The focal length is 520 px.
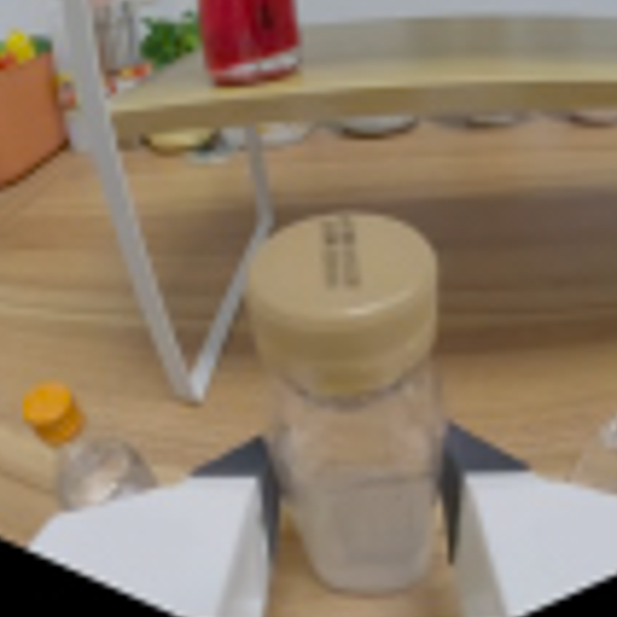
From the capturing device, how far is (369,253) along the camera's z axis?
10.2 centimetres

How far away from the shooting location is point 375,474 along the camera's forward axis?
0.11 meters

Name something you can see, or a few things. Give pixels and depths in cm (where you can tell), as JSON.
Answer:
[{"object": "orange cap", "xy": [61, 427], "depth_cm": 13.9}, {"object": "two-tier wooden shelf", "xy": [486, 61]}, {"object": "clear glass bottle", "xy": [352, 456]}]

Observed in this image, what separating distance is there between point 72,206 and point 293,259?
48.4cm

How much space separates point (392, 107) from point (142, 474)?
0.15m

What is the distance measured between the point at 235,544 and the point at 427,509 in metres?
0.06

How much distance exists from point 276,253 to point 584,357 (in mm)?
219

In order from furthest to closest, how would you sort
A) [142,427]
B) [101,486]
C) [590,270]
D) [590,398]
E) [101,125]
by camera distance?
1. [590,270]
2. [142,427]
3. [590,398]
4. [101,125]
5. [101,486]

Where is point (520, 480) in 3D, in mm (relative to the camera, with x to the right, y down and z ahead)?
(42, 38, 95)

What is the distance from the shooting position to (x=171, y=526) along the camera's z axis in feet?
0.28

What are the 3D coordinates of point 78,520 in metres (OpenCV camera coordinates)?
(-0.042, 0.041, 0.080)

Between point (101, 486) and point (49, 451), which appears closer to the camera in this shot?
point (101, 486)

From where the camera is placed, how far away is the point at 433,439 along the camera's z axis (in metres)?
0.11

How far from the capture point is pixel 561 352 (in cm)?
25.9

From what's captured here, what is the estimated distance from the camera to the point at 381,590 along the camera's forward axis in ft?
0.54

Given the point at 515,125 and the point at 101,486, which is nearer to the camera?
the point at 101,486

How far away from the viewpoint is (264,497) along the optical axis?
11.6 cm

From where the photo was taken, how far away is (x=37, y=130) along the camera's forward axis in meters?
0.60
